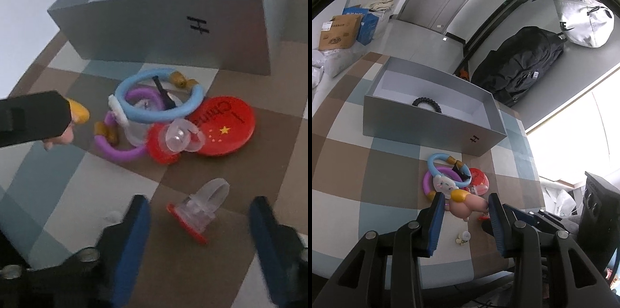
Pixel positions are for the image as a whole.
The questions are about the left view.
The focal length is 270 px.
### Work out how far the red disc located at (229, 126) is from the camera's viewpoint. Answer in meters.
0.142m

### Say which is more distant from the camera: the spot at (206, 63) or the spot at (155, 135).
the spot at (206, 63)

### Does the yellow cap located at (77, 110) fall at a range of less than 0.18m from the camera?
yes

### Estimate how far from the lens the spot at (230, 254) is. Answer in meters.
0.118m

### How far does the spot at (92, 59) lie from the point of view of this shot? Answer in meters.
0.237m

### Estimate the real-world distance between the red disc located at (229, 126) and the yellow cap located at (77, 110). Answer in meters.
0.080m

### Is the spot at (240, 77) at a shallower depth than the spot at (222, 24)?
no

